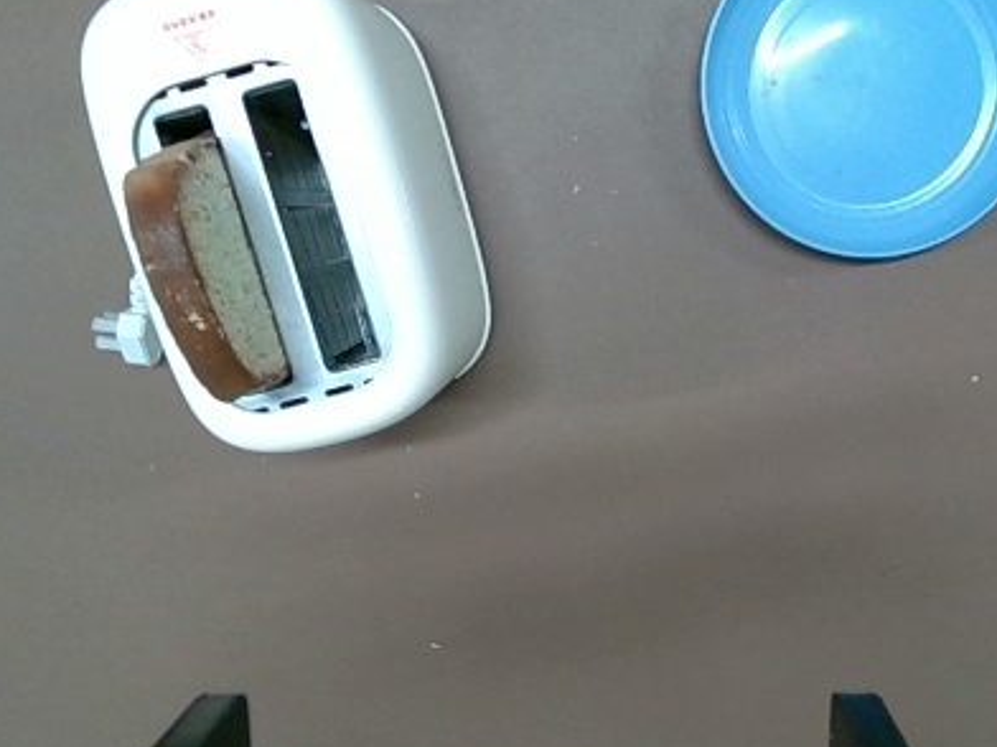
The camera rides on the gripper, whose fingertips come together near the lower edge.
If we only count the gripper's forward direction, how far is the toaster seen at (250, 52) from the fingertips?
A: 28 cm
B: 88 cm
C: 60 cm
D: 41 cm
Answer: A
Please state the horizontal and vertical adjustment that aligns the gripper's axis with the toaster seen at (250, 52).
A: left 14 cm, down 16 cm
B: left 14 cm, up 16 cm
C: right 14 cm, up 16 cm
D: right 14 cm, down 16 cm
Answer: B
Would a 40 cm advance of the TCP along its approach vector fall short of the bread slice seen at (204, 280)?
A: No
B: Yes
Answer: A
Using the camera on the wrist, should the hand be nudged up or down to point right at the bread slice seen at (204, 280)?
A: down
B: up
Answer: B
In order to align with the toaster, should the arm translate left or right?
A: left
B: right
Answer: A
